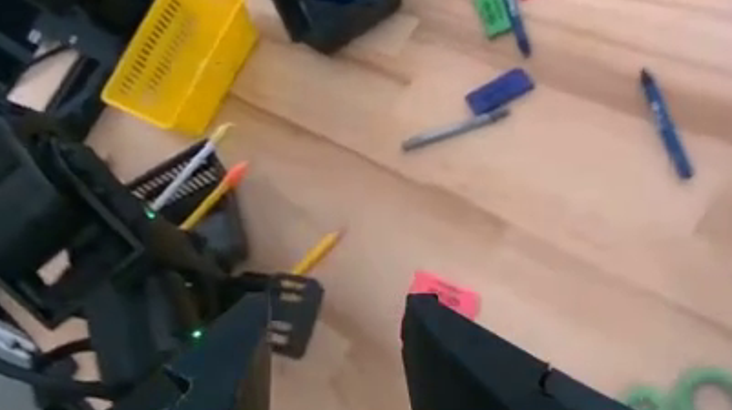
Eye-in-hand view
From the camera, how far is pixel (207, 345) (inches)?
approximately 3.1 inches
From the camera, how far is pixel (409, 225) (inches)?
approximately 19.2 inches
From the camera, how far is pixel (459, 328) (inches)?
approximately 3.6 inches
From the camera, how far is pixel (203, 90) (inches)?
approximately 22.2 inches
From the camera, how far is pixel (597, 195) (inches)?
approximately 17.6 inches
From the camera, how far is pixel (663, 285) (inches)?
approximately 16.3 inches
